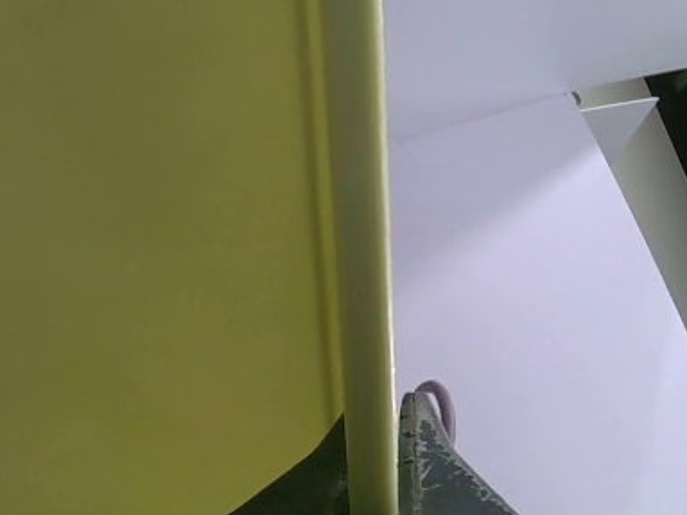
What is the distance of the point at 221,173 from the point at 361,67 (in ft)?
0.312

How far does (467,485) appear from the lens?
0.090 metres

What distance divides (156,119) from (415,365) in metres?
0.903

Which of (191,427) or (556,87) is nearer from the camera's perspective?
(191,427)

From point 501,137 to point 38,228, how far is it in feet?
3.447

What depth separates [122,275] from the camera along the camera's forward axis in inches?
6.70

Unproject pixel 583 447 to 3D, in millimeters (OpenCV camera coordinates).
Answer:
(346, 274, 962)

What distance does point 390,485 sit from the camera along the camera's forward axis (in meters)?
0.084

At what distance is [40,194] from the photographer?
0.553ft

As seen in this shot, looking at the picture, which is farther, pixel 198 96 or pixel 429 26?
pixel 429 26

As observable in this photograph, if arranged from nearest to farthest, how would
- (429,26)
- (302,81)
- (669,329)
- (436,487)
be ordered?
(436,487)
(302,81)
(429,26)
(669,329)

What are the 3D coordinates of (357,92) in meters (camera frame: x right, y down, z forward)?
(0.002, -0.017, 0.073)

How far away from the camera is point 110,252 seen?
16.9 centimetres

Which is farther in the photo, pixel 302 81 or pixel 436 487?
pixel 302 81

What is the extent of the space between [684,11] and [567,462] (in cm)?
67.3

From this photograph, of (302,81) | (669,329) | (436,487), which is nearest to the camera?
(436,487)

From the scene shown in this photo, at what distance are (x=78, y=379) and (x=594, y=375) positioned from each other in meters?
0.940

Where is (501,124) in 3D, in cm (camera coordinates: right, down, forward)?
(26.5, -22.2, 115.5)

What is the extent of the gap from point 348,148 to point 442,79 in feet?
3.085

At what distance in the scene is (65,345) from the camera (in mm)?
175

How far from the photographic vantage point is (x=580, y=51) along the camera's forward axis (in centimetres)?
100.7

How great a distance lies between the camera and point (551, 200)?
3.624 feet

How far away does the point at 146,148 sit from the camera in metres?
0.163
